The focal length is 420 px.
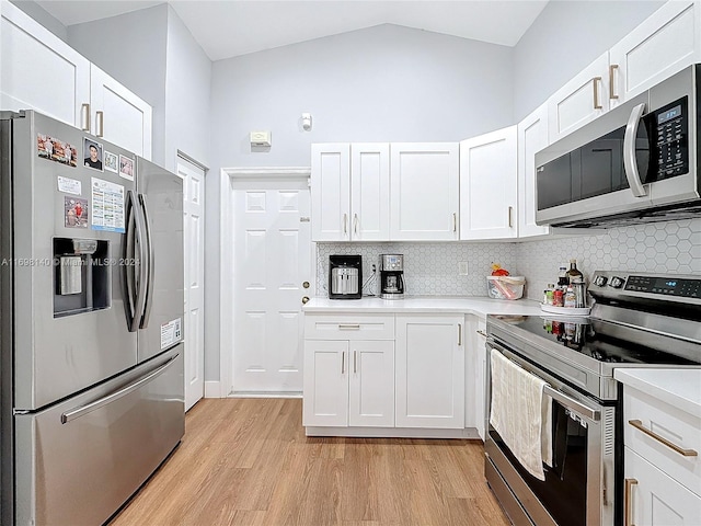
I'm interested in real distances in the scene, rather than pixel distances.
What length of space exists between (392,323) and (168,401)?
1435mm

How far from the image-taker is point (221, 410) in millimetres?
3338

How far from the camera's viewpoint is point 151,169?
87.5 inches

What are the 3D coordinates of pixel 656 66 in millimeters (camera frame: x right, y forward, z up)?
(1085, 1480, 697)

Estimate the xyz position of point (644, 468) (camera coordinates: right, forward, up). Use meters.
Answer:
(0.76, 1.09, -0.53)

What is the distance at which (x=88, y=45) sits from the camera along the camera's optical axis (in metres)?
2.77

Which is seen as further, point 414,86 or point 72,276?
point 414,86

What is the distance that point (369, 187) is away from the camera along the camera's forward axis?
3.15m

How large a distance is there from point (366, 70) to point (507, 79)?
3.90 ft

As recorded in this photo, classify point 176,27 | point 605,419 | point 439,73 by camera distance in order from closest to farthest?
point 605,419 → point 176,27 → point 439,73

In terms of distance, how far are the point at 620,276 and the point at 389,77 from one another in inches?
96.0

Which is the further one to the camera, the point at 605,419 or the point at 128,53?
the point at 128,53

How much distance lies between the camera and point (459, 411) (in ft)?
9.06

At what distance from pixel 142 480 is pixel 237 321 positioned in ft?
5.47

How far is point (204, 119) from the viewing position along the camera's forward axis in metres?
3.47

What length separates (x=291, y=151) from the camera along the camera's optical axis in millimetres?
3574

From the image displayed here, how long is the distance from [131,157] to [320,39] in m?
2.20

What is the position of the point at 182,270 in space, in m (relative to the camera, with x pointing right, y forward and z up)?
(-1.05, 2.61, -0.04)

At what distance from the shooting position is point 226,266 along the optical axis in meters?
3.62

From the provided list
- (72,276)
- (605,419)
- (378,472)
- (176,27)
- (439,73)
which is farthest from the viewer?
(439,73)

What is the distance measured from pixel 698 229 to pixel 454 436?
1.87 metres

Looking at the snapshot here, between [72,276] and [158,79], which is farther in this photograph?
[158,79]

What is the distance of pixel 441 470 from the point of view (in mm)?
2404
